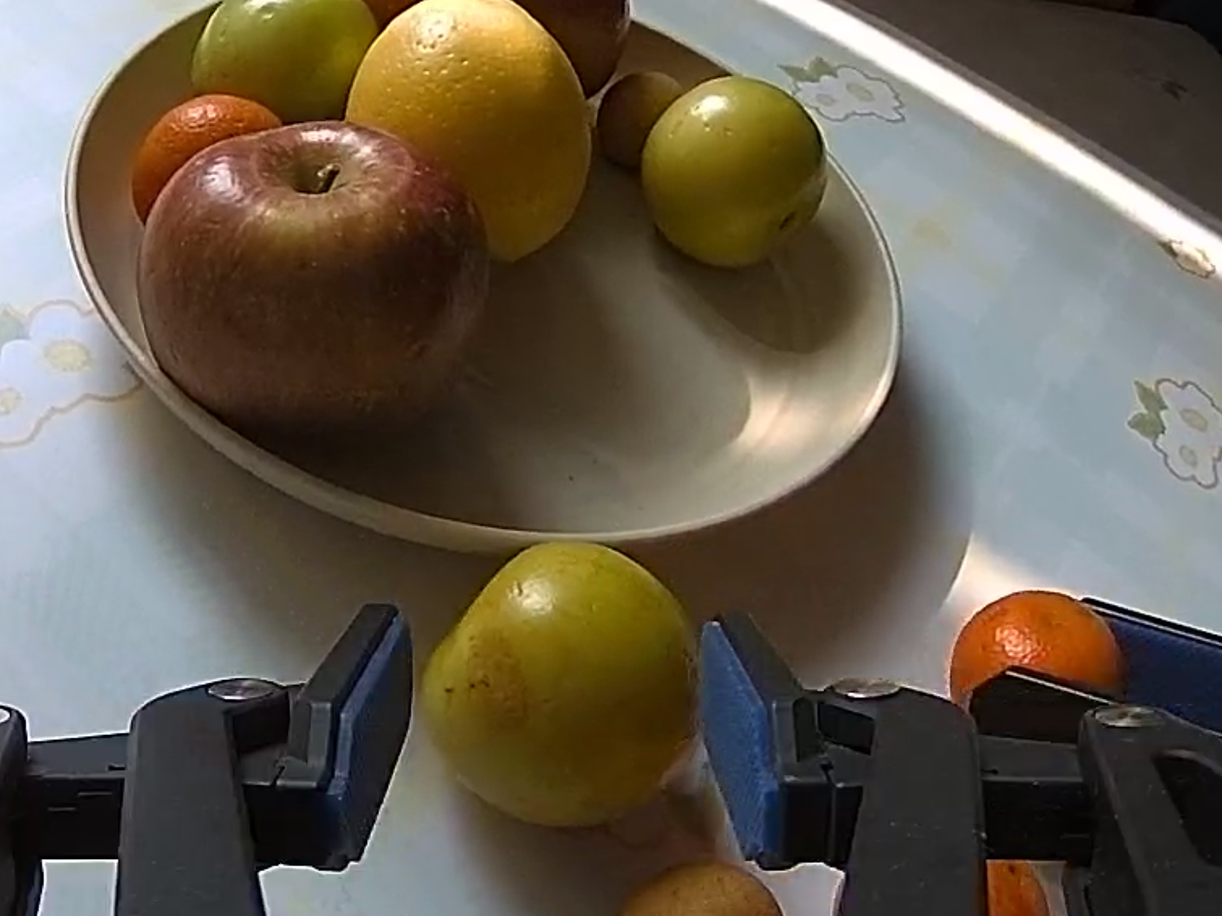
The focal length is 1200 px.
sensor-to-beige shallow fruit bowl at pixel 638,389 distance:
27.4 cm
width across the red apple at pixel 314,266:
6.3 cm
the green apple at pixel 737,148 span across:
4.7 cm
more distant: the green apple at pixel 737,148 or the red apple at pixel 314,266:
the green apple
